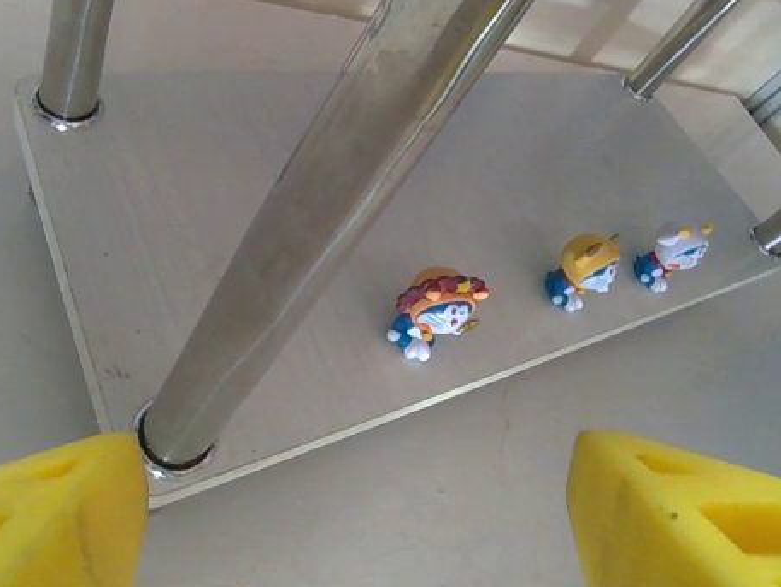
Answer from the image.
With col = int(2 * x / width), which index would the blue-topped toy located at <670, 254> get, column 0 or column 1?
column 1
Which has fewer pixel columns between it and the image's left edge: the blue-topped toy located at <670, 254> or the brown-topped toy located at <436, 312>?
the brown-topped toy
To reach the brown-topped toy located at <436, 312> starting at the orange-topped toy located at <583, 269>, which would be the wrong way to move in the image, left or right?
right
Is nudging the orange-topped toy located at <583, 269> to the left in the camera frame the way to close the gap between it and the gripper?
yes
